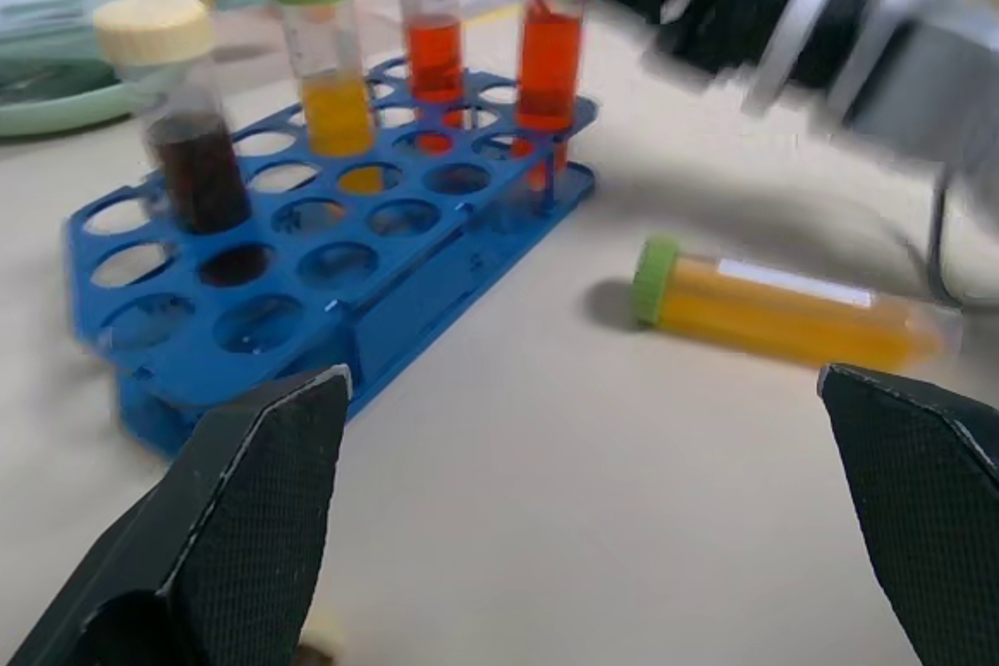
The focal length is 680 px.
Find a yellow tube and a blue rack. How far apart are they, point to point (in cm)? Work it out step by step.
Yellow tube: at (766, 310), depth ≈ 25.8 cm
Blue rack: at (368, 276), depth ≈ 24.2 cm
Difference in the image plane ≈ 14.8 cm
Depth difference = 25.8 − 24.2 = 1.6 cm
Total distance = √(difference in the image plane² + depth difference²) = √(14.8² + 1.6²) = 14.9 cm
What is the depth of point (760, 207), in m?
0.345
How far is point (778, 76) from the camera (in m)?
0.252
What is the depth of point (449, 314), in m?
0.277
